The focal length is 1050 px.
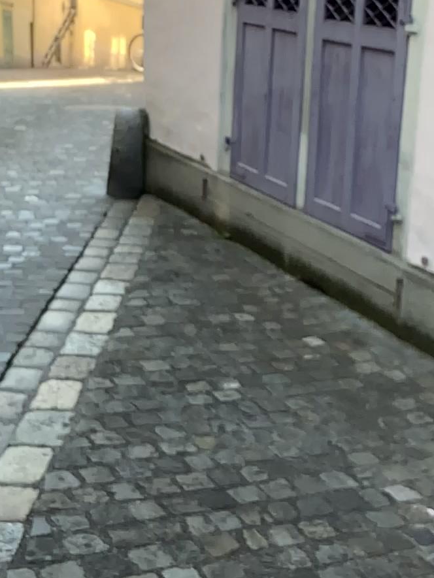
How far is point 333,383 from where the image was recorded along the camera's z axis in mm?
3801

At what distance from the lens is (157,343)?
397 cm

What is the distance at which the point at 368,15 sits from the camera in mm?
4309

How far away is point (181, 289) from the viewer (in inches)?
183

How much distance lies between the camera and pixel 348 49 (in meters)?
4.48

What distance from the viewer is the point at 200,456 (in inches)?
123

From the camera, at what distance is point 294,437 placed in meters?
3.33

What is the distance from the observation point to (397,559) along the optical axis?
2.71m
